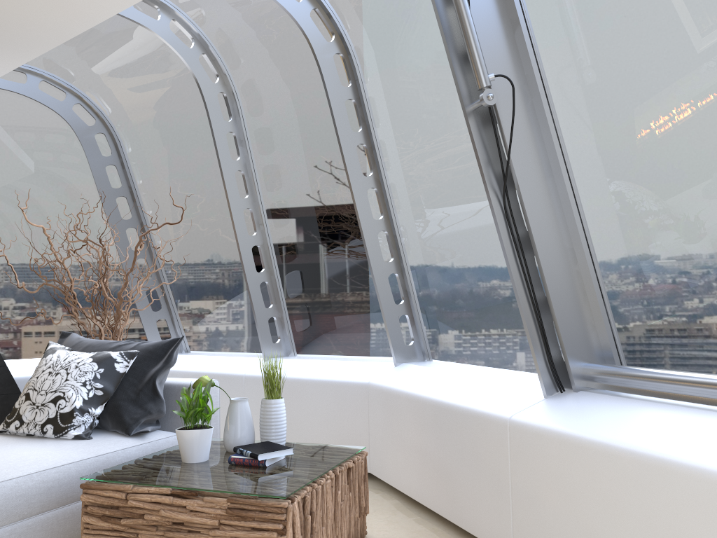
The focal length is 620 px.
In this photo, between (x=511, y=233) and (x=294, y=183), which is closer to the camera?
(x=511, y=233)

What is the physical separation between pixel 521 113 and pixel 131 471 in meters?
2.25

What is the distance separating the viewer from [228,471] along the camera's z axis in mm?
2639

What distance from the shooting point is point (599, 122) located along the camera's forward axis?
2413 mm

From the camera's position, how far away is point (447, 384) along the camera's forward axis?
3.37m

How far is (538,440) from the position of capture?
2413 millimetres

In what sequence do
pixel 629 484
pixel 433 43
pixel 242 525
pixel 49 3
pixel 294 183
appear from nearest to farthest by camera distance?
pixel 629 484, pixel 242 525, pixel 433 43, pixel 49 3, pixel 294 183

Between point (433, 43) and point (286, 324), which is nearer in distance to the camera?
point (433, 43)

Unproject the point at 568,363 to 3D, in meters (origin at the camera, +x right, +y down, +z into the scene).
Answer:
(0.89, 0.40, 2.62)

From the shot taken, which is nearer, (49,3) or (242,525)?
(242,525)

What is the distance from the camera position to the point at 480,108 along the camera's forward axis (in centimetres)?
265

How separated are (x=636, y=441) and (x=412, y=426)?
1.56 metres

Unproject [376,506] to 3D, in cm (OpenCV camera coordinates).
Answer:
(10, 133, 348)

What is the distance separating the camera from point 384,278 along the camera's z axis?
4.17 metres

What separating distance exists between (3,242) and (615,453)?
5007mm

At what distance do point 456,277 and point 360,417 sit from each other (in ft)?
3.74

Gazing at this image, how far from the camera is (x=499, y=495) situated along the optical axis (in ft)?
8.71

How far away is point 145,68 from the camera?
197 inches

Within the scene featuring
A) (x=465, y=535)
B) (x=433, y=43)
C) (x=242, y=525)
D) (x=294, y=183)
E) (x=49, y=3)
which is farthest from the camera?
(x=294, y=183)

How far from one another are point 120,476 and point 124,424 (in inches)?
32.1

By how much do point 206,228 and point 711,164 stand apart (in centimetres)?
412

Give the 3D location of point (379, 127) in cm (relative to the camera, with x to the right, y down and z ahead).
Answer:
(13, -93, 405)

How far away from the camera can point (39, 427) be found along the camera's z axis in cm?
327
